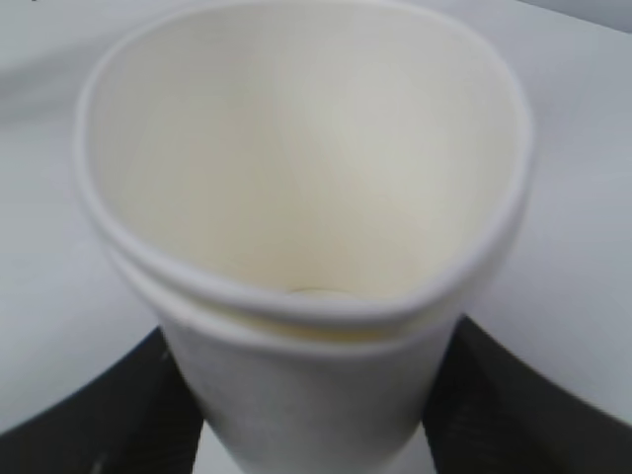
what depth is point [452, 431] at
93 millimetres
In this picture, how far from the camera is point [550, 21]?
361 millimetres
Depth reading at point [610, 198]?
223 millimetres
What's the depth of point [543, 202] in this frame?
227 millimetres
Which of these is closer to the viewer: point [68, 372] or point [557, 441]?
point [557, 441]
need distance point [452, 431] to point [122, 24]
511 millimetres
